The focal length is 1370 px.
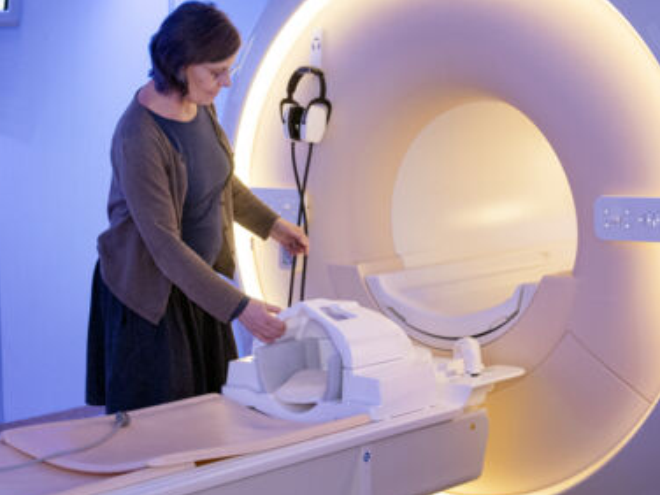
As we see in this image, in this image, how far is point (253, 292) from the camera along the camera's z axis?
3.63 m

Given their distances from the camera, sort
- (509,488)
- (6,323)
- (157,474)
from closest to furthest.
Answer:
(157,474) → (509,488) → (6,323)

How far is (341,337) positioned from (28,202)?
2.72 metres

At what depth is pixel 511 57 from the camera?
3.06m

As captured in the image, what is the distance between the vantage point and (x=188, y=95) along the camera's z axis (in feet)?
9.41

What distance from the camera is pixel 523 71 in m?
3.05

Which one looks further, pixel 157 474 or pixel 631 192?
pixel 631 192

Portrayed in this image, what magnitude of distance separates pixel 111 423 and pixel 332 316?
1.60ft

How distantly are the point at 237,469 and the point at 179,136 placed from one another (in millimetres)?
869

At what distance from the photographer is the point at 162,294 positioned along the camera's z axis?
115 inches

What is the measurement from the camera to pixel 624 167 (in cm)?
289

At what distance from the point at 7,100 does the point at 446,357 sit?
2.43 m

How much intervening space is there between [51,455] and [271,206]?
4.40 ft

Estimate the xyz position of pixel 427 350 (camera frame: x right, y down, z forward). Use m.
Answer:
(0.21, 0.22, 2.96)

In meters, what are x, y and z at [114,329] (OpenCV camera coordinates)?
(-0.46, 0.18, 2.97)

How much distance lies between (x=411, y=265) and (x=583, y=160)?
70cm

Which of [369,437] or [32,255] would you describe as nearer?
[369,437]

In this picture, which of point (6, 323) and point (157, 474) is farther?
point (6, 323)

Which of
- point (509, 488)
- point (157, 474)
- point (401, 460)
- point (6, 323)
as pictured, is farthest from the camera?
point (6, 323)

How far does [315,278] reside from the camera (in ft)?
11.4

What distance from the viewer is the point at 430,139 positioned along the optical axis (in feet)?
11.8

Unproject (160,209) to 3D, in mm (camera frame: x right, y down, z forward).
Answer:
(-345, -77, 2793)

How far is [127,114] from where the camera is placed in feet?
9.31
